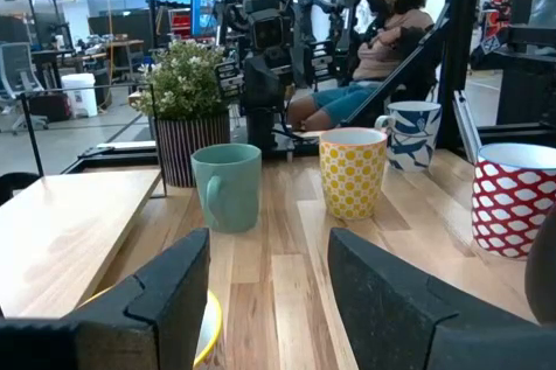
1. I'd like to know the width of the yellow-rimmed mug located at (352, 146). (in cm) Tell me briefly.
About 7.5 centimetres.
